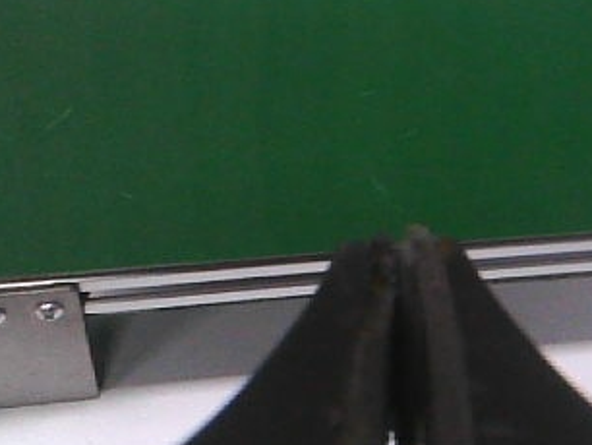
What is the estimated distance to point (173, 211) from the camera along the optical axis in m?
0.308

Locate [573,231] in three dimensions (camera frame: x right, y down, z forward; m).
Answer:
(0.091, 0.003, 0.309)

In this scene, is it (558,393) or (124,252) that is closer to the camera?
(558,393)

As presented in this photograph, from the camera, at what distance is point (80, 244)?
30.0cm

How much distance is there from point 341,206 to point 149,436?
0.336ft

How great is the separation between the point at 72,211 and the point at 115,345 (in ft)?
0.232

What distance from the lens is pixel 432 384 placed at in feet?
0.282

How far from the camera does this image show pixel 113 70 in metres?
0.344

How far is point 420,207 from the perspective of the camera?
1.024ft

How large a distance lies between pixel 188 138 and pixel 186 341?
7.9 centimetres

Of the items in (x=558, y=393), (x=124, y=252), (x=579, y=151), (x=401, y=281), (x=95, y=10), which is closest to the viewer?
(x=558, y=393)

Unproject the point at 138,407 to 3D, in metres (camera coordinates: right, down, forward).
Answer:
(-0.053, 0.062, 0.347)

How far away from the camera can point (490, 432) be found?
7.5 centimetres

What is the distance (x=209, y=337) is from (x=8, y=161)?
0.098 metres

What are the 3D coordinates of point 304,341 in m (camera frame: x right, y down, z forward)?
(0.001, 0.011, 0.092)

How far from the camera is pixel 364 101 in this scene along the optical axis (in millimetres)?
340

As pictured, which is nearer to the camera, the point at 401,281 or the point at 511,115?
the point at 401,281

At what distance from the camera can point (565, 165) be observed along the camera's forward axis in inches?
12.82

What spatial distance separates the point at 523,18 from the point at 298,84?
9.9cm

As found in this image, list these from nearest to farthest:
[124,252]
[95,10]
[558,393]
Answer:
1. [558,393]
2. [124,252]
3. [95,10]

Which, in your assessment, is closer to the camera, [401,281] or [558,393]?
[558,393]

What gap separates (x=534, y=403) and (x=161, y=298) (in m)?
0.234

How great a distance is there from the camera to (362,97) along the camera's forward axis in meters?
0.341
